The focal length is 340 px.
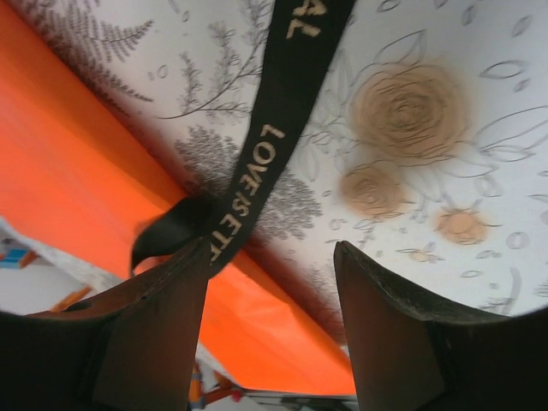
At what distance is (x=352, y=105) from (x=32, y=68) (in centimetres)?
14.2

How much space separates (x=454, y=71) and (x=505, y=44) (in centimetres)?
1.4

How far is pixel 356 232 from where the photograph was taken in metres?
0.173

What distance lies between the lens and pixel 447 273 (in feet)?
0.536

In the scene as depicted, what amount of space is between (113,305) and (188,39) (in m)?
0.108

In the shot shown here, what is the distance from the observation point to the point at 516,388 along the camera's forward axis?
0.140 feet

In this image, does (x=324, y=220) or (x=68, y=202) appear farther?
(x=68, y=202)

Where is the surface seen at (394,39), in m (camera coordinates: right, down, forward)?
(0.036, -0.049, 0.101)

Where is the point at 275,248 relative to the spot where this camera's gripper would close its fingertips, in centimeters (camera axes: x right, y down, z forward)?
(0.1, 1.0, 7.3)

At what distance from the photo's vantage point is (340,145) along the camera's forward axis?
13.8 cm

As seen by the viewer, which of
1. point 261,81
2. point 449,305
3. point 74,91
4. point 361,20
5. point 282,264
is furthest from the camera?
point 282,264

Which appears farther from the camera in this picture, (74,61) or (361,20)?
(74,61)

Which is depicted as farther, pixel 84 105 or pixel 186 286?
pixel 84 105

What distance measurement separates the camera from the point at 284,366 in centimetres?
25.3

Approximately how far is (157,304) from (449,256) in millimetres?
130

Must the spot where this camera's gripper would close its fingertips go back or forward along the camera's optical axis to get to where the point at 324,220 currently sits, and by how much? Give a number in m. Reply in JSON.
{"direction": "forward", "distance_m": 0.028}

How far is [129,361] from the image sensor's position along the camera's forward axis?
0.068m

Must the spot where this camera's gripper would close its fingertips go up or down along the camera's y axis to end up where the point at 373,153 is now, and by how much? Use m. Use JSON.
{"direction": "up", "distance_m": 0.039}

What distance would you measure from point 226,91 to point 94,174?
0.278ft

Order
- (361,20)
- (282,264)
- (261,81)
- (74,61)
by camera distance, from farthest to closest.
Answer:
1. (282,264)
2. (74,61)
3. (261,81)
4. (361,20)

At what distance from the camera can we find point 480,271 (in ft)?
0.496

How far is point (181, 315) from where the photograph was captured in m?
0.103

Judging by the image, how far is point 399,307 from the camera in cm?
7.5

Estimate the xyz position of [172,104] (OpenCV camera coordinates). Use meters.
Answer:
(-0.052, -0.050, 0.168)

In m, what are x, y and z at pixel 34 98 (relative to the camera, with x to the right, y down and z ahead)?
(-0.112, -0.049, 0.154)

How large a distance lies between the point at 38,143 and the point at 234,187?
0.104 m

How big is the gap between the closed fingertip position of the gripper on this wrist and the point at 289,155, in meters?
0.043
